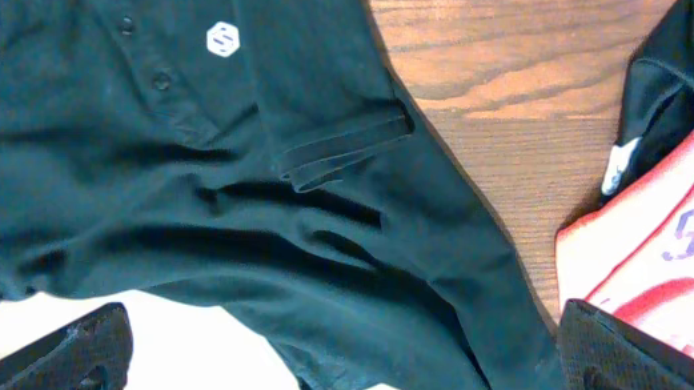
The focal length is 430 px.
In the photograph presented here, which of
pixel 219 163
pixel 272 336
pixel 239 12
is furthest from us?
pixel 272 336

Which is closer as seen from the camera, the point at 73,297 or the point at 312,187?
the point at 312,187

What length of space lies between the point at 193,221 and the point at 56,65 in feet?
0.51

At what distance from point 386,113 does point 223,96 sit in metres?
0.12

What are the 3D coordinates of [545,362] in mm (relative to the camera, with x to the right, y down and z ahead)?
(166, 140, 368)

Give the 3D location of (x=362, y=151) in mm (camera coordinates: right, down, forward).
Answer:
(11, -31, 303)

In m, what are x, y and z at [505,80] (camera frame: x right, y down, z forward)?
(0.117, -0.084, 0.316)

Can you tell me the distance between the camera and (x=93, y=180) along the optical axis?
34.0 cm

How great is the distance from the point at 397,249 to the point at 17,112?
314mm

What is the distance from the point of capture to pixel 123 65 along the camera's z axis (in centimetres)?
31.9

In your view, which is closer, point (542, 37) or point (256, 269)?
point (542, 37)

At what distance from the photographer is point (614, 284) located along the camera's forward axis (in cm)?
34.1

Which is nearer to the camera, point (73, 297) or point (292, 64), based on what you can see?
point (292, 64)

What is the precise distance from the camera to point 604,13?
11.91 inches

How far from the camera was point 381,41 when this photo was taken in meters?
0.31

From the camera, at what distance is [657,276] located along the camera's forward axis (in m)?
0.33

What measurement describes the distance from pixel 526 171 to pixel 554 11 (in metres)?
0.12

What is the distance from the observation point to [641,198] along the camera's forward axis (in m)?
0.31

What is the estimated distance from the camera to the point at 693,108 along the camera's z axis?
0.31m

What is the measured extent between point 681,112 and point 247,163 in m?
0.32

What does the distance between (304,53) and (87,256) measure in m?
0.24

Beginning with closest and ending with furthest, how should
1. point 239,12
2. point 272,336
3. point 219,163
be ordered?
point 239,12, point 219,163, point 272,336

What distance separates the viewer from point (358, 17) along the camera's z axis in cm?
30.4
